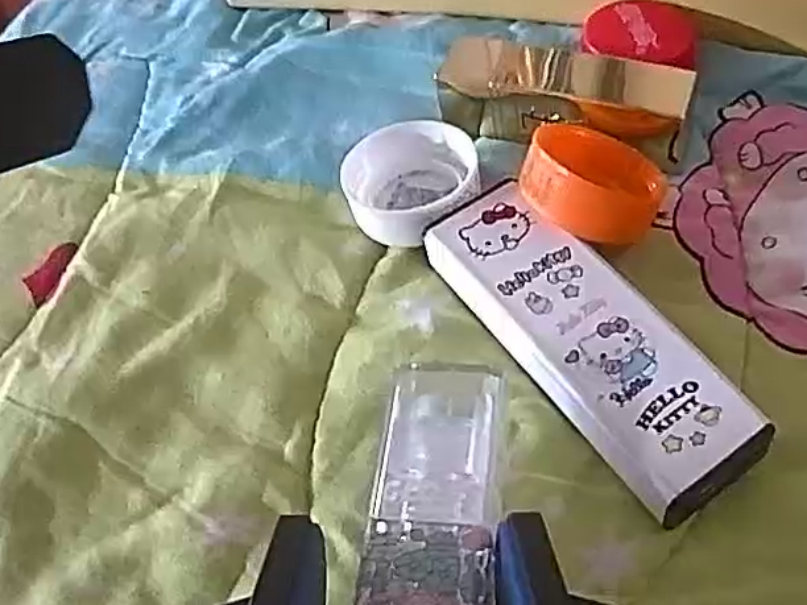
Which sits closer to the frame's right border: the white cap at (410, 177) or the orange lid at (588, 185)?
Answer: the orange lid
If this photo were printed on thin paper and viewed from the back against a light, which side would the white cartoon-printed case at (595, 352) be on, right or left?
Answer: left
